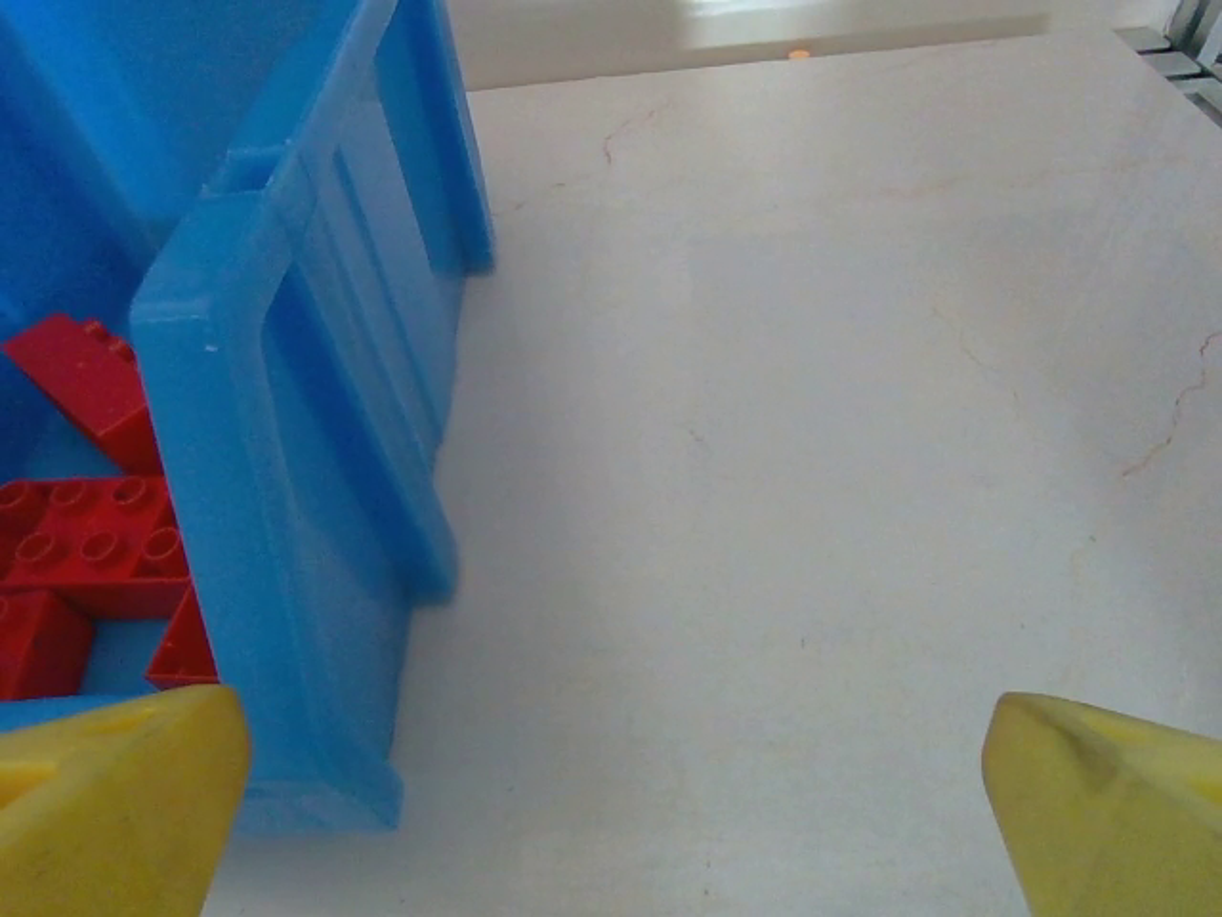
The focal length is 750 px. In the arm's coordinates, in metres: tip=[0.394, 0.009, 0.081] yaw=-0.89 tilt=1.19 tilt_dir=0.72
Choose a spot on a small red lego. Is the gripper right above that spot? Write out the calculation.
Small red lego: pixel (83, 367)
Spot straight below the gripper: (645, 863)
Error right in the picture ≈ -0.153 m
Error up in the picture ≈ 0.118 m
Picture right, in the arm's axes = (cos(yaw), sin(yaw)) = (cos(-0.89), sin(-0.89)) = (0.629, -0.777)
Picture up, in the arm's axes = (-sin(yaw), cos(yaw)) = (0.777, 0.629)
Move = error right × picture right + error up × picture up = -0.153 × (0.629, -0.777) + 0.118 × (0.777, 0.629) = (-0.005, 0.193) m
New position = tip + move = (0.394, 0.009) + (-0.005, 0.193) = (0.389, 0.202) m
Length of the move = √((-0.005)² + 0.193²) = 0.193 m
Lined up (within 0.02 m)? 0.193 ≥ 0.02, so no
